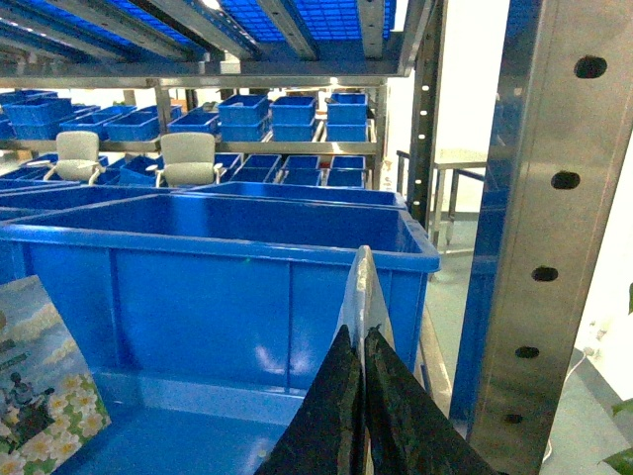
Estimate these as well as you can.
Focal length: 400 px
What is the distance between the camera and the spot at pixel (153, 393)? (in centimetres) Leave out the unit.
42.8
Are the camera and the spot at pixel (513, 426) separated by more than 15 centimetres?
Yes.
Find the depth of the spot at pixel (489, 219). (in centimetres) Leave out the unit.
22.6
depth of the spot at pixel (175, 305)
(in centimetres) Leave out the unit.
41.5
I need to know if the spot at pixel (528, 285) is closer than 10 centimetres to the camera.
No.
